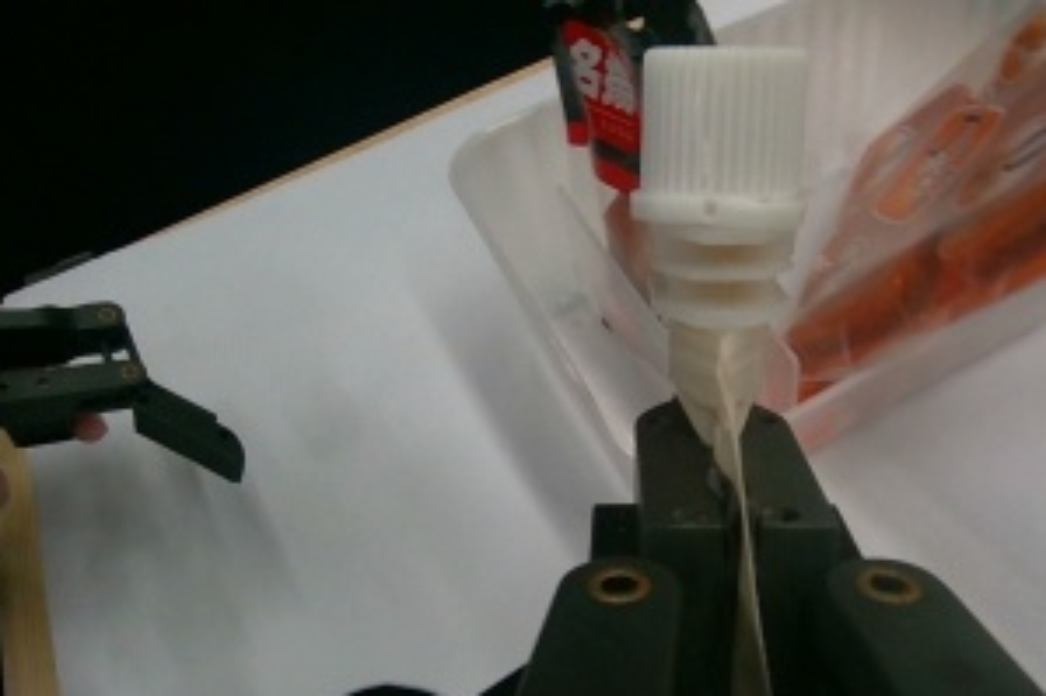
Operator: The ribbed white plastic cap is how far from the camera? (in centimeters)
Robot: 8.6 cm
Operator: What's the actual width across the ribbed white plastic cap? (in centimeters)
Robot: 1.9 cm
